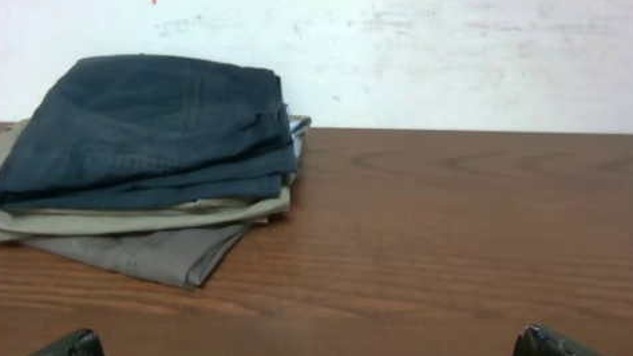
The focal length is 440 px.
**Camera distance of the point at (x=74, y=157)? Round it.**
About 35 cm.

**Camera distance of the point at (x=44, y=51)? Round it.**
About 56 cm.

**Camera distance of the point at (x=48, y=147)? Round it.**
About 36 cm.

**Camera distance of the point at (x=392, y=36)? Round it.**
About 55 cm.

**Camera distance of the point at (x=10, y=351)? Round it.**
About 28 cm.

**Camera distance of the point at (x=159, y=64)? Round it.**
About 52 cm.

